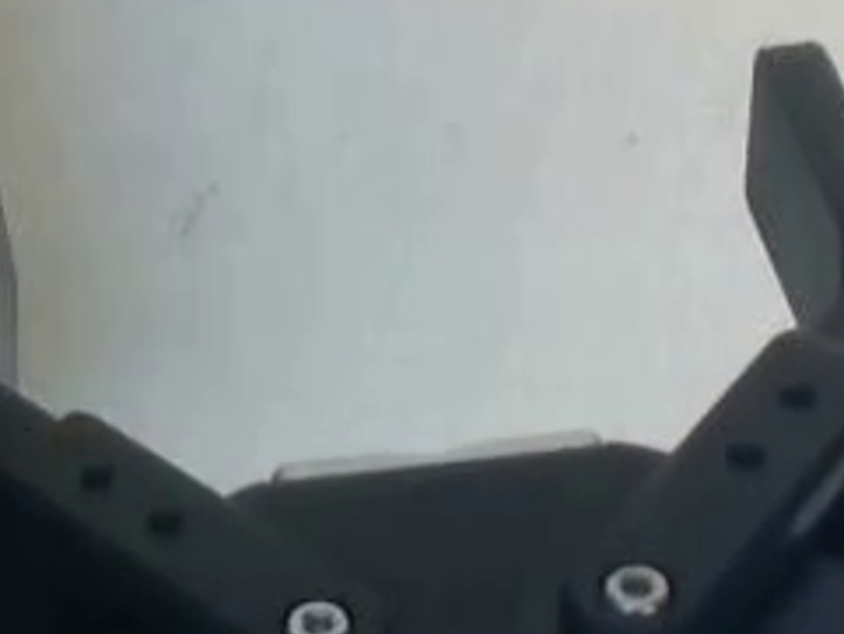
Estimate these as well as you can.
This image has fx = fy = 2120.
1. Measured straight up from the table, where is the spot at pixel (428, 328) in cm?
0.0
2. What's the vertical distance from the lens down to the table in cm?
32.0
